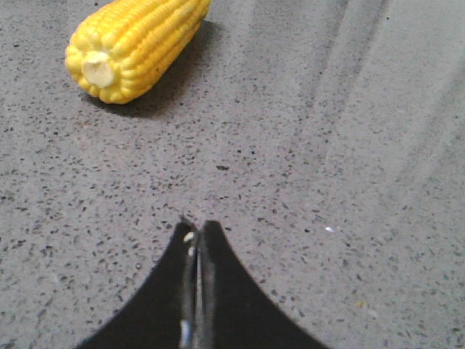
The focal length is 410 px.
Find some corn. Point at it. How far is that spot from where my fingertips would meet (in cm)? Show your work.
Where the fingertips would meet: pixel (201, 249), depth ≈ 11.7 cm
Corn: pixel (123, 47), depth ≈ 20.5 cm
Ahead = object depth − fingertip depth = 20.5 − 11.7 = 8.8 cm
Right of the fingertips ≈ -3.8 cm
Down from the fingertips ≈ -7.6 cm
Distance = √(ahead² + right² + down²) = √(8.8² + (-3.8)² + (-7.6)²) = 12.2 cm
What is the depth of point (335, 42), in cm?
35.7
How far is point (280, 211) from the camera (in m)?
0.187
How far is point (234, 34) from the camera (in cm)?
34.1
